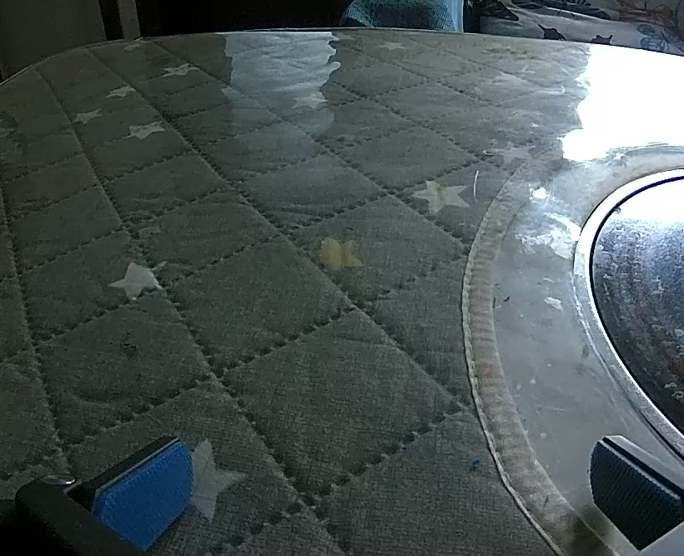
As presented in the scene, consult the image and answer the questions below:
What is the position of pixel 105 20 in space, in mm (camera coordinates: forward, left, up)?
(2136, 929, 996)

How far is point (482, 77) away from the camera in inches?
15.86

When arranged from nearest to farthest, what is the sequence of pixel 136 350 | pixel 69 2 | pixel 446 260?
pixel 136 350, pixel 446 260, pixel 69 2

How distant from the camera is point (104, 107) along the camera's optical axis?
402 millimetres

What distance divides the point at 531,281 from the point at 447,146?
11.5 centimetres

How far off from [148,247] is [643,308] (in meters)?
0.196

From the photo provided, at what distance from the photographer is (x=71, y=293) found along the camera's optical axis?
229 millimetres

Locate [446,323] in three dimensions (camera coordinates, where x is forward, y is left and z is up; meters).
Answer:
(0.202, -0.034, -0.015)

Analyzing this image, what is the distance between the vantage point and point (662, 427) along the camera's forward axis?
162 millimetres

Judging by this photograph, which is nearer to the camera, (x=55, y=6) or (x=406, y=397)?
(x=406, y=397)

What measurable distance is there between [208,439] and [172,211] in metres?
0.136

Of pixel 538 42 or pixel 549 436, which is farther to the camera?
pixel 538 42

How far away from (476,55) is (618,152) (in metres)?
0.177

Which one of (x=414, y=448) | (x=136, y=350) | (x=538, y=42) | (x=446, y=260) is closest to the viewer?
(x=414, y=448)

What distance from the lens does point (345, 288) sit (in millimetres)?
221

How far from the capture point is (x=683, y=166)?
29.4cm

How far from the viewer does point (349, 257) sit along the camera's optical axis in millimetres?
235

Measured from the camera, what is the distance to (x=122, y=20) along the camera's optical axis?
2158 mm

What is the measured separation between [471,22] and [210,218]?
1.457 m

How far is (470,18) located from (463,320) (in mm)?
1512

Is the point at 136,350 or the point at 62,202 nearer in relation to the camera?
the point at 136,350

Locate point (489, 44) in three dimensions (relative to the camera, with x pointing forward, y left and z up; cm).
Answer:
(46.7, -11.6, 19.0)

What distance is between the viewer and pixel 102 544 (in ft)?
0.259
